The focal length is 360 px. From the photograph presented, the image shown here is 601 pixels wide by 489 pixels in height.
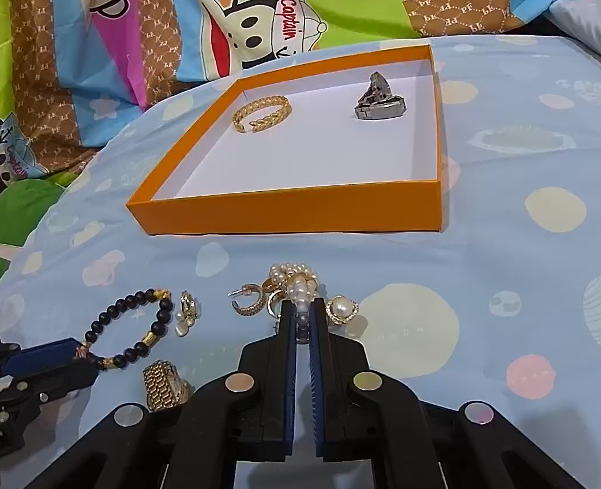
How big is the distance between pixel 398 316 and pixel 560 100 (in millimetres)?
223

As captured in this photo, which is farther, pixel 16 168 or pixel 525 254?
pixel 16 168

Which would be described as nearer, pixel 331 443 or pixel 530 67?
pixel 331 443

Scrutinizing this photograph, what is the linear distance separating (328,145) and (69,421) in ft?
0.854

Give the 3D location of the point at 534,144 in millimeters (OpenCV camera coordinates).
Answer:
(151, -62, 188)

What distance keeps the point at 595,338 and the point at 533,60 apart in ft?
0.958

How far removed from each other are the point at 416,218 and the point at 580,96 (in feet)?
0.663

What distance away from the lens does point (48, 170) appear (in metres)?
0.583

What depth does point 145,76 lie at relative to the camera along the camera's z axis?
0.608 metres

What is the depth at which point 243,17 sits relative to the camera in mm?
472

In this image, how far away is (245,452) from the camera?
6.8 centimetres

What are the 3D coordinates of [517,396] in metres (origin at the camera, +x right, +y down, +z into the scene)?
(0.079, 0.057, 0.106)

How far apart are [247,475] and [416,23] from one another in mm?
503

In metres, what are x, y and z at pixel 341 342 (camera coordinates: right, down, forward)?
(0.012, 0.028, 0.099)

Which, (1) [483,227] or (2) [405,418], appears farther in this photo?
(1) [483,227]

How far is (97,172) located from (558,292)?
1.563 feet

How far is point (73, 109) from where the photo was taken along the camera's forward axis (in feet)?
1.905

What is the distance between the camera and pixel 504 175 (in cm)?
18.0

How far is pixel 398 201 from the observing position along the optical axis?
0.164 metres

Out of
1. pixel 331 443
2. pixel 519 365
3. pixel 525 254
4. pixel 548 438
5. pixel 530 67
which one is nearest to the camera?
pixel 331 443

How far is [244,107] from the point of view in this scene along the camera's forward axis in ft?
1.132

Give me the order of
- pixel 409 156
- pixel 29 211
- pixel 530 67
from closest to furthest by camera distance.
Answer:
pixel 409 156 < pixel 530 67 < pixel 29 211

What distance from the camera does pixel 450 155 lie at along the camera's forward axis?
0.684 ft
